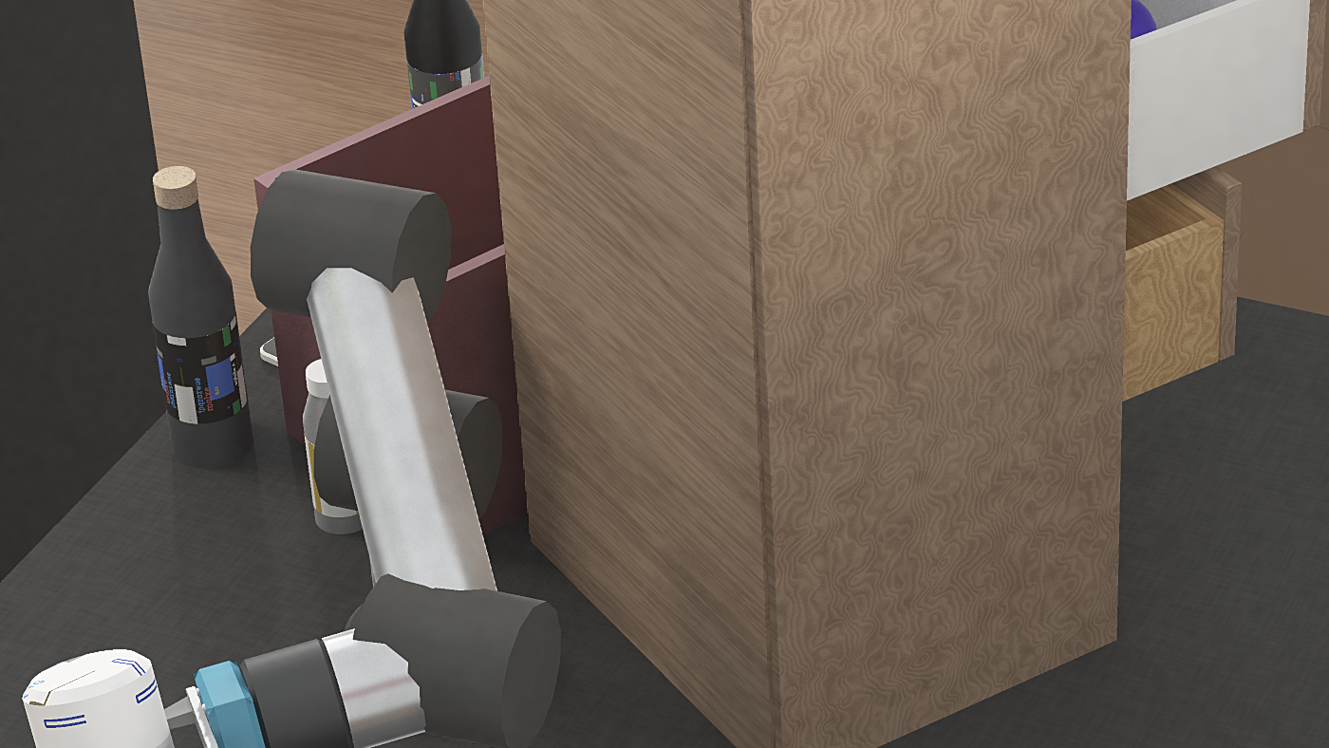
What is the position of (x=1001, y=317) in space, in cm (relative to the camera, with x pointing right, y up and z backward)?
(20.9, 3.5, -237.6)

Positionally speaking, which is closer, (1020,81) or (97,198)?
(1020,81)

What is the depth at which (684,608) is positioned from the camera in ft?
8.237

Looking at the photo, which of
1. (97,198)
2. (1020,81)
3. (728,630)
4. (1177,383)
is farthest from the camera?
(97,198)

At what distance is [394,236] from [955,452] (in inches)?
15.15

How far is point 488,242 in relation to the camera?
2864mm

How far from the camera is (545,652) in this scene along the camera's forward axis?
220.4cm

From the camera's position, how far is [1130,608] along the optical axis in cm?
261.3

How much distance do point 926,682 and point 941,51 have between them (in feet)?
1.538

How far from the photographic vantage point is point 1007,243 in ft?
7.703

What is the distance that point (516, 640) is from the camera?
2.157m

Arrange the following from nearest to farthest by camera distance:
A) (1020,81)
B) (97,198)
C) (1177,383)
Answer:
(1020,81)
(1177,383)
(97,198)

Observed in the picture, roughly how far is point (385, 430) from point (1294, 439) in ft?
2.627

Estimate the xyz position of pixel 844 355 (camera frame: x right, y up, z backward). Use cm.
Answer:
(10.8, 1.1, -231.9)

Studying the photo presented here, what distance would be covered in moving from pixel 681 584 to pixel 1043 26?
18.22 inches

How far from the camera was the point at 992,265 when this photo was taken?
7.710 ft

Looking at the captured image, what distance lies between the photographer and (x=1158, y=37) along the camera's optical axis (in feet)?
7.781

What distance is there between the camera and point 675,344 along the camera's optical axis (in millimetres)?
2382

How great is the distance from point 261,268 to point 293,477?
0.475 metres

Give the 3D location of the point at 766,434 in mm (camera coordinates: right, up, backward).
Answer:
(62, -36, -2321)

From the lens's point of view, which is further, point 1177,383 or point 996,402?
point 1177,383

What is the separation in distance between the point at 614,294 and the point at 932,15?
1.062ft
